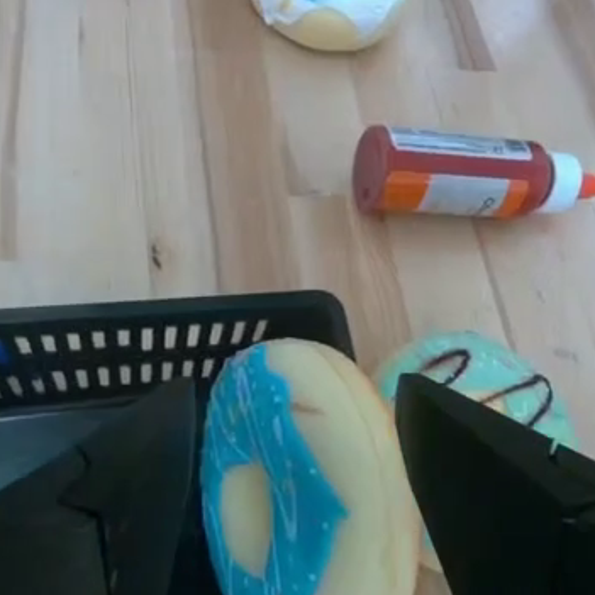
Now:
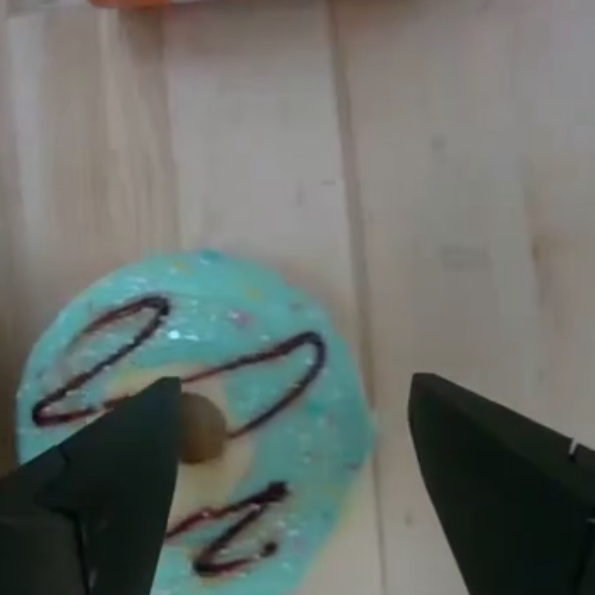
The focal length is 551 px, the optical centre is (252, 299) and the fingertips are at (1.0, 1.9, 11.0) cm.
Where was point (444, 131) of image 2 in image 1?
[544, 293]
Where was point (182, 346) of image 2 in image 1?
[482, 378]
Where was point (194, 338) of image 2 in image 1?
[487, 374]
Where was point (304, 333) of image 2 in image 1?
[539, 373]
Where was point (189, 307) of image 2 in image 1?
[480, 356]
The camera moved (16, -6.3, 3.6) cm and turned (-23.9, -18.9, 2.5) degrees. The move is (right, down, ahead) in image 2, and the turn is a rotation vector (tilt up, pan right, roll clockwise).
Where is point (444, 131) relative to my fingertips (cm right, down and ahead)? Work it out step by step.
In image 1: (544, 293)
Lens distortion: small
Corrected for the turn = (544, 293) rotated by (23.9, 18.9, -2.5) degrees = (899, -23)
Shift in x = 899 - 444 = 455 px
Pixels from centre = 899 - 252 = 647 px
Depth = (focal length * move right - pixels from centre * move ahead) / shift = (551 * 16 - 647 * 3.6) / 455 = (8816 - 2329.2) / 455 = 6486.8 / 455 = 14.3 cm
Right of the camera = (x - centre x) * depth / focal length = (444 - 252) * 14.3 / 551 = 5.0 cm
Down from the camera = (y - centre y) * depth / focal length = (131 - 299) * 14.3 / 551 = -4.4 cm
Offset = (right, down, depth) - fingertips = (5.0, -4.4, 14.3) - (1.0, 1.9, 11.0) = (4.0, -6.3, 3.3) cm
Would the fingertips close on that exact spot? no
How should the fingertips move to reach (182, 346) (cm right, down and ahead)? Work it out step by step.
In image 1: (482, 378)
Lens distortion: small
Corrected for the turn = (482, 378) rotated by (23.9, 18.9, -2.5) degrees = (756, 114)
Shift in x = 756 - 182 = 574 px
Pixels from centre = 756 - 252 = 504 px
Depth = (focal length * move right - pixels from centre * move ahead) / shift = (551 * 16 - 504 * 3.6) / 574 = (8816 - 1814.4) / 574 = 7001.6 / 574 = 12.2 cm
Right of the camera = (x - centre x) * depth / focal length = (182 - 252) * 12.2 / 551 = -1.5 cm
Down from the camera = (y - centre y) * depth / focal length = (346 - 299) * 12.2 / 551 = 1.0 cm
Offset = (right, down, depth) - fingertips = (-1.5, 1.0, 12.2) - (1.0, 1.9, 11.0) = (-2.5, -0.9, 1.2) cm
Would the fingertips close on that exact spot? maybe
